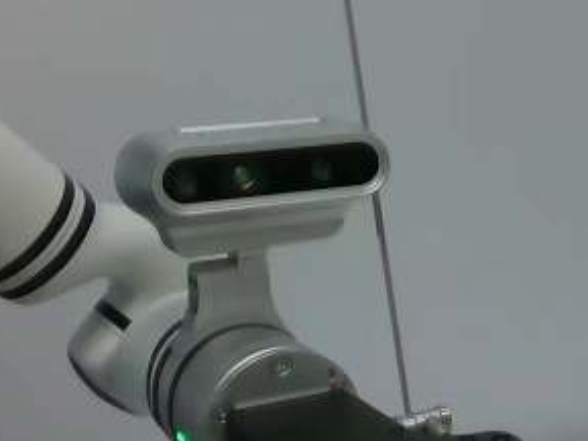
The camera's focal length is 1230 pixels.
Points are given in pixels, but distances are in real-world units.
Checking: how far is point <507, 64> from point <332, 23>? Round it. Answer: 12 cm
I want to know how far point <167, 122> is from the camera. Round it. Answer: 82 cm
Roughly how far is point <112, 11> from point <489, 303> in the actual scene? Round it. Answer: 32 cm
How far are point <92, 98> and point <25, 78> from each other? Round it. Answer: 4 cm
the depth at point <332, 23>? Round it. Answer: 82 cm
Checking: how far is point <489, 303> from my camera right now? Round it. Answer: 85 cm
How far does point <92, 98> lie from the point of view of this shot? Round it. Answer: 82 cm
